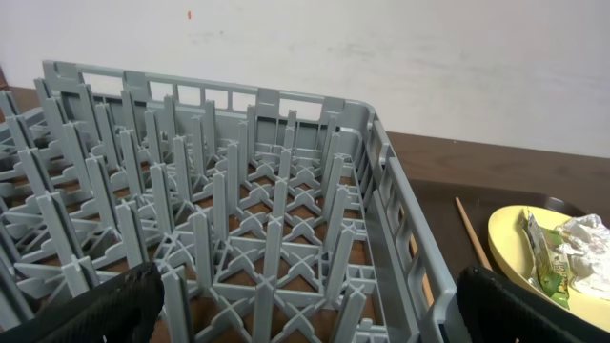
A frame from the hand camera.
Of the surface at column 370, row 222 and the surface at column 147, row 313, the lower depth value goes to the surface at column 147, row 313.
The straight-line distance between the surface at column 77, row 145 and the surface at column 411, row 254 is 332 mm.
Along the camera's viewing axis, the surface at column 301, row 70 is 559 mm out.
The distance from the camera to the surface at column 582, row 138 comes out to 627 mm.
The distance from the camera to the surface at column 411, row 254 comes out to 248 mm.
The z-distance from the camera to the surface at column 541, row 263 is 322 mm.
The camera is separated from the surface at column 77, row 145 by 306 mm.
